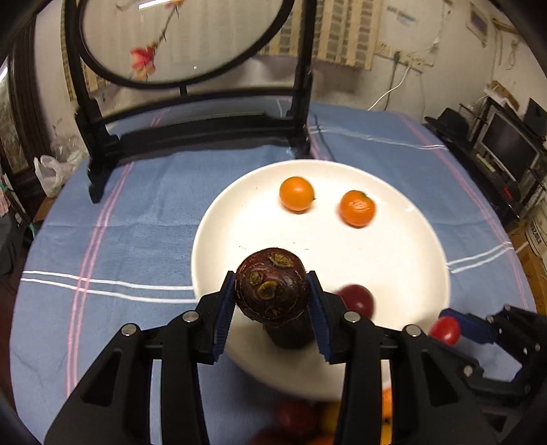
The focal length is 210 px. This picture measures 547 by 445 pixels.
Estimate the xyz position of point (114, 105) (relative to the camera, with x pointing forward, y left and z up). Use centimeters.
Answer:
(72.1, 80.2, 61.3)

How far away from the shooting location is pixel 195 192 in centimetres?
26.3

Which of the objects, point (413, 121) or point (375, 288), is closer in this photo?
point (375, 288)

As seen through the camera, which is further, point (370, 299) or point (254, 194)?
point (254, 194)

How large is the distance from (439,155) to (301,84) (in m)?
0.40

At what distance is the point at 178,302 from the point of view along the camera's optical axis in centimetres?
17.4

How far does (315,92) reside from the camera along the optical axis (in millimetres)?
868

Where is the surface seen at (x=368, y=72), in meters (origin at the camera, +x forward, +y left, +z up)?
(0.753, -0.489, 0.760)

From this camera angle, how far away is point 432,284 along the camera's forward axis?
0.17 metres

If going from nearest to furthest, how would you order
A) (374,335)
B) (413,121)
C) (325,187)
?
1. (374,335)
2. (325,187)
3. (413,121)

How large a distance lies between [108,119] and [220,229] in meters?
0.27

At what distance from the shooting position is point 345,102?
0.90 m

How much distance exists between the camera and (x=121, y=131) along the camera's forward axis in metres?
0.39

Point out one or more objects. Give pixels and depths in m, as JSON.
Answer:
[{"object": "round embroidered screen", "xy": [191, 123], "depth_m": 0.274}, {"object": "white plate", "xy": [403, 260], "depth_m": 0.202}, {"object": "dark purple wrinkled fruit", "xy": [272, 286], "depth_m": 0.103}]

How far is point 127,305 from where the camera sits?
0.533 feet

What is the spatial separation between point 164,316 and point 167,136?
0.26 meters

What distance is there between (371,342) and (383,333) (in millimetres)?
15

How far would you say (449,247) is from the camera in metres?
0.22
